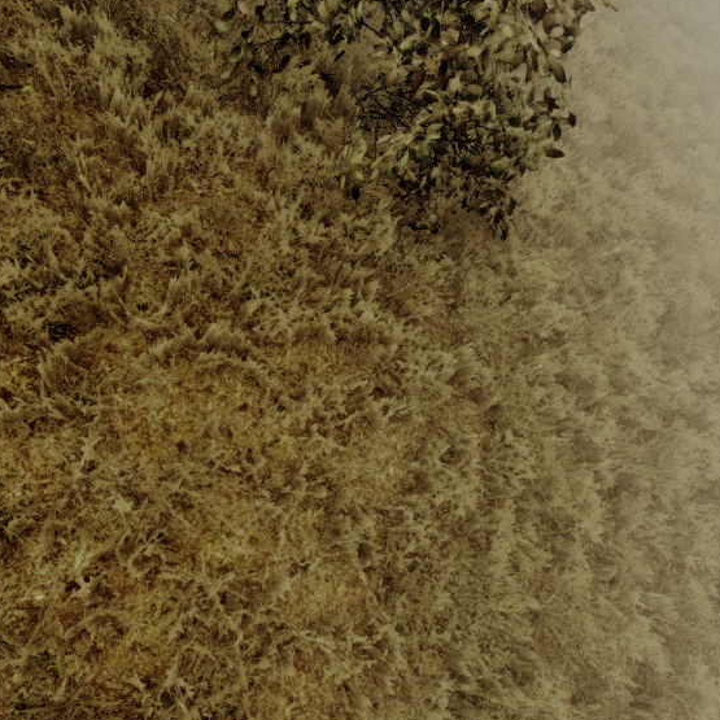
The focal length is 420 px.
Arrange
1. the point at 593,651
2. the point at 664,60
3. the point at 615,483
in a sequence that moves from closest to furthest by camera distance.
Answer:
1. the point at 593,651
2. the point at 615,483
3. the point at 664,60

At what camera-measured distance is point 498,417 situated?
4.29m

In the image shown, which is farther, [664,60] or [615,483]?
[664,60]

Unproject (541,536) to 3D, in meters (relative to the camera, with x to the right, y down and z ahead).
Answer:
(1.88, 1.81, 4.34)

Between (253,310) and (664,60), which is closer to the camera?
(253,310)

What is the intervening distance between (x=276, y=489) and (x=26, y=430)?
168cm

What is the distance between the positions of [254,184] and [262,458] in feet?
8.59

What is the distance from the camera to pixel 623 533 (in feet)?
14.2

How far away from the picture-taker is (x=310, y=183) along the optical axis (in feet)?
14.0

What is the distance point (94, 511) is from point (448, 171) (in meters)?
3.88

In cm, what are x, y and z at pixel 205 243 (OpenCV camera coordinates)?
(-136, -103, 363)

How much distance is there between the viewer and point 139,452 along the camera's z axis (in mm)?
2988

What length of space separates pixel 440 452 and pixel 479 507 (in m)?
0.76

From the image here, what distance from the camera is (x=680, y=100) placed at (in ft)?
29.6

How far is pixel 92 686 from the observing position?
2.56 metres

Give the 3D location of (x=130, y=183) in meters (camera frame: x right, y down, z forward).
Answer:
(-1.78, -1.38, 3.20)

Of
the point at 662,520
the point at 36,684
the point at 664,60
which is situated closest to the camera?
the point at 36,684

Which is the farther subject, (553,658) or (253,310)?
(553,658)

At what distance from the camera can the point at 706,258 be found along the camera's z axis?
700 centimetres

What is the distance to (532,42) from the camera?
8.10 feet

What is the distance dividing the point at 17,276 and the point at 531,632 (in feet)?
16.7

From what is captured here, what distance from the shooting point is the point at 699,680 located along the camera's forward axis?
405 centimetres

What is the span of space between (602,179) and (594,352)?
2771 mm
